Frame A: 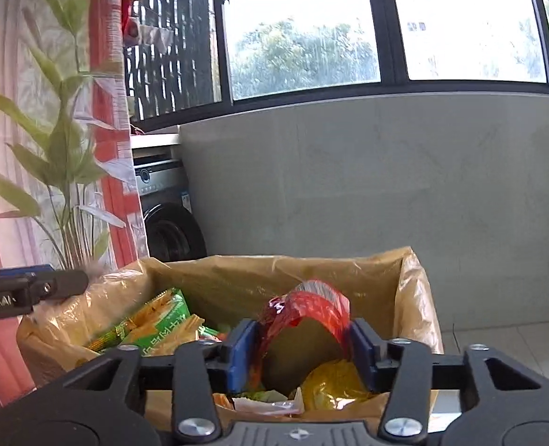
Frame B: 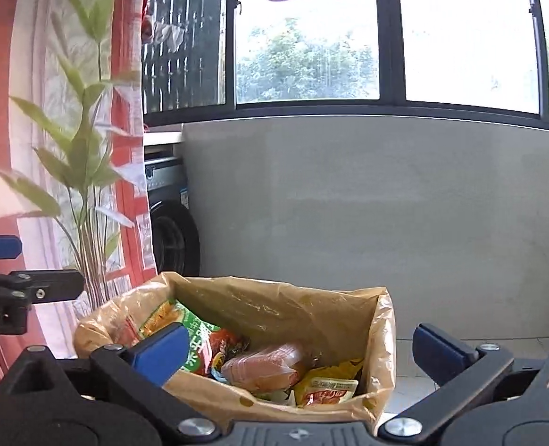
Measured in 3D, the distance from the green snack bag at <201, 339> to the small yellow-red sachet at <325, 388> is 15.1 cm.
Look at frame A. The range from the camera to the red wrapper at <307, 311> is 13.0 cm.
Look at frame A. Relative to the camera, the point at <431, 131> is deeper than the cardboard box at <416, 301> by 99.9 cm.
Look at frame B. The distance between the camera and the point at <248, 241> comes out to 157.3 cm.
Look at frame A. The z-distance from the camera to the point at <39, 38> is 52.0 cm.
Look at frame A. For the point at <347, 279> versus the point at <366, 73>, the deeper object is the point at <366, 73>.
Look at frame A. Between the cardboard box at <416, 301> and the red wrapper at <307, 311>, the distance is 10.3 cm.
